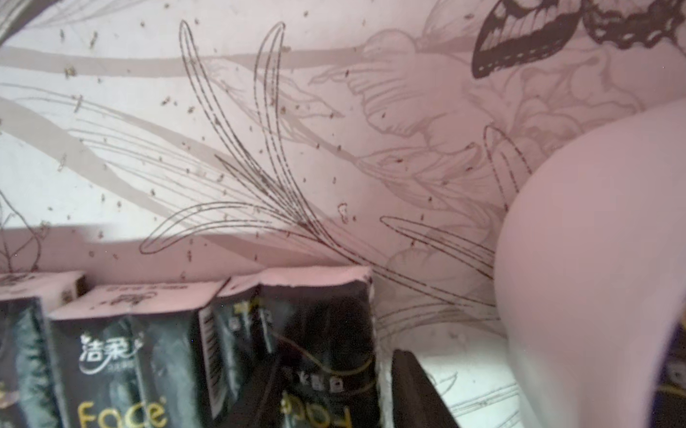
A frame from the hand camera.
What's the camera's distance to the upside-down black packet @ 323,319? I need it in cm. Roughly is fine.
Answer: 9 cm.
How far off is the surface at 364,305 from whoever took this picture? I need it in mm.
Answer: 87 mm.
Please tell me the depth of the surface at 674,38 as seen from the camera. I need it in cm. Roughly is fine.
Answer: 9 cm.
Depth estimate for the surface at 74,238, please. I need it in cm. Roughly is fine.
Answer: 11 cm.
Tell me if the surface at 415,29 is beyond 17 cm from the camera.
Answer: No.
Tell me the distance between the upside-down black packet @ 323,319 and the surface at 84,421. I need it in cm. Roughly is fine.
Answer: 8 cm.
